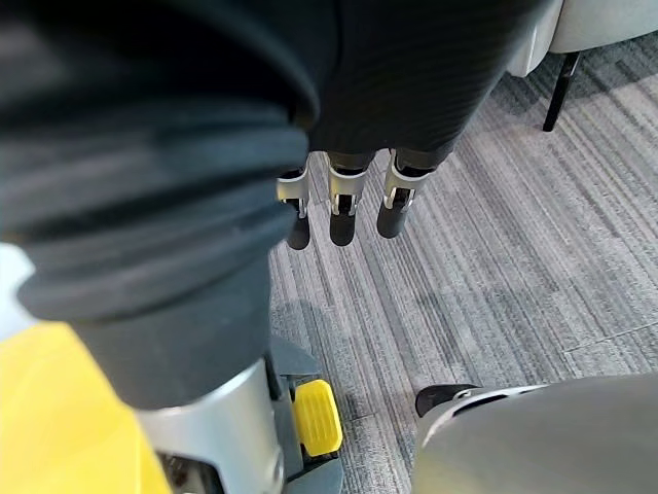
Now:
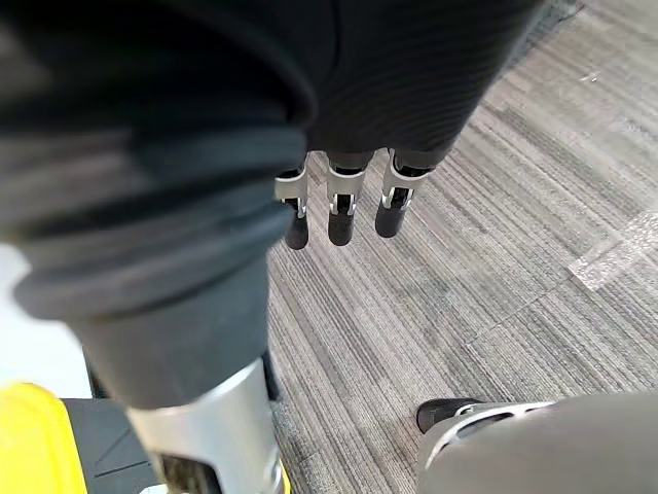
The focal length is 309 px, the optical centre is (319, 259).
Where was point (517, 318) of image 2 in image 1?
[632, 338]
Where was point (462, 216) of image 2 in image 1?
[593, 214]
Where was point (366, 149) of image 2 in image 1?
on the gripper
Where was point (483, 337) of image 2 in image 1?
[587, 349]
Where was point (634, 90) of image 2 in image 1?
out of view
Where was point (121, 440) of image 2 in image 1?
hidden
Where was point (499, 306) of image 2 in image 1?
[614, 320]
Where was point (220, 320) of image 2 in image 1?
on the gripper
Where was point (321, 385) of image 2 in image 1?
[390, 353]
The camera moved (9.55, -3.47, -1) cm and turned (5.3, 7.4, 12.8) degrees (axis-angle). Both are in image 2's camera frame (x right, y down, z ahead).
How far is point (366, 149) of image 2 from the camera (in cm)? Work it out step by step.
Match in image 1: it moves with the camera, so can't triangulate
Estimated depth ≈ 8.4 cm
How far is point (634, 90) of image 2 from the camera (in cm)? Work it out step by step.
Match in image 1: out of view, so can't triangulate
Estimated depth ≈ 54.5 cm
